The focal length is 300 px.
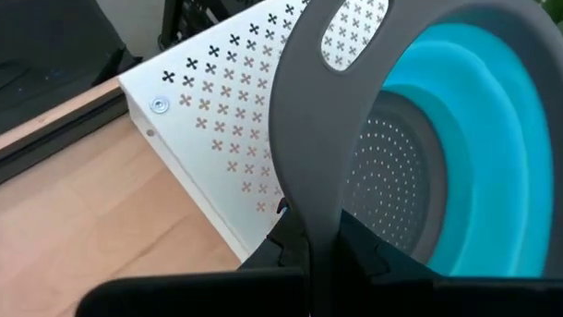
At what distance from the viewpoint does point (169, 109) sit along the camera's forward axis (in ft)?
0.55

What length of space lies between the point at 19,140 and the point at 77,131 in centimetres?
3.9

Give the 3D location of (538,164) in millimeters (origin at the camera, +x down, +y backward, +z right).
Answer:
(3, -158, 140)

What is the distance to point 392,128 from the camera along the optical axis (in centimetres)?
15.6

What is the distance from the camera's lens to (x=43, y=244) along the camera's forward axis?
0.25 m

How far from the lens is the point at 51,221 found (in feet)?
0.84

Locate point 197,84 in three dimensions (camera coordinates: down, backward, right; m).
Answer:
(-0.043, -0.175, -0.049)

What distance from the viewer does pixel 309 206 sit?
7.9cm

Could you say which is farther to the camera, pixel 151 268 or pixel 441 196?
pixel 151 268

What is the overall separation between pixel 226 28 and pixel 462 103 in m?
0.14

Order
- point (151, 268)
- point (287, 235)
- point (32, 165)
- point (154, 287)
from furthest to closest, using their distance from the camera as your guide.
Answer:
point (151, 268) > point (32, 165) > point (287, 235) > point (154, 287)

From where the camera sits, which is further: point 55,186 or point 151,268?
point 151,268

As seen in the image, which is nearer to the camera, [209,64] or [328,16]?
[328,16]

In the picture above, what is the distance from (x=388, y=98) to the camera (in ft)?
0.50

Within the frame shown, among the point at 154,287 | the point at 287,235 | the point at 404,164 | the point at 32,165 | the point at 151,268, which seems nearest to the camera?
the point at 154,287

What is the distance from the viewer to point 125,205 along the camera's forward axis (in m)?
0.28

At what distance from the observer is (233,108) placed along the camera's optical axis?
184mm

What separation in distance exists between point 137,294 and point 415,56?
143mm

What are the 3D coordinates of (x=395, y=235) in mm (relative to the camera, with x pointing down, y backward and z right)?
(42, -162, 63)

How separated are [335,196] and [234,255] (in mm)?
268

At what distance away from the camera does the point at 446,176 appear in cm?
17.6

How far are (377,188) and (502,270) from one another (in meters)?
0.09

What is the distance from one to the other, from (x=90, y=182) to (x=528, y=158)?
1.073ft
